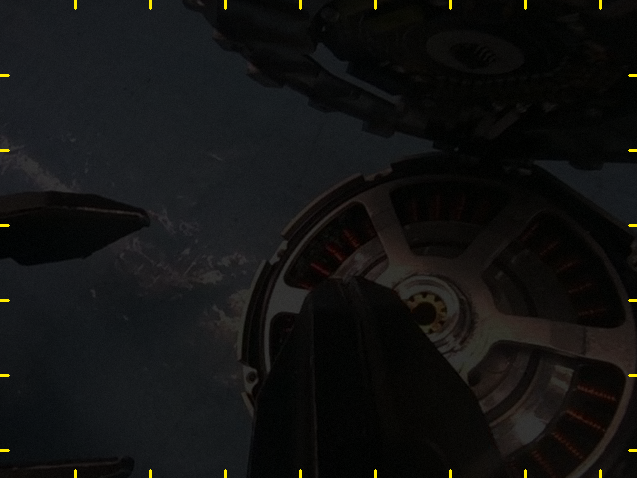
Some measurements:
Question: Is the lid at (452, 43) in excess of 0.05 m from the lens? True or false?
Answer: true

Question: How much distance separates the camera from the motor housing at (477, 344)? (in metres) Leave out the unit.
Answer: 0.110

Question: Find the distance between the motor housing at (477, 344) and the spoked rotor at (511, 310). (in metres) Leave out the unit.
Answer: 0.011

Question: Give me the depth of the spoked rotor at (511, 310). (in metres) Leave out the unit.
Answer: 0.112

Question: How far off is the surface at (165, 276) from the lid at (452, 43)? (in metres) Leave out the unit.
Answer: 0.150

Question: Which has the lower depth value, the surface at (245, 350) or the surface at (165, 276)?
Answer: surface at (245, 350)

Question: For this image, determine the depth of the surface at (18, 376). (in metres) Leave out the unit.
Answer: 0.191

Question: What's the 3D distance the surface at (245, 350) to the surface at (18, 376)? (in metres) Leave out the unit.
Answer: 0.125

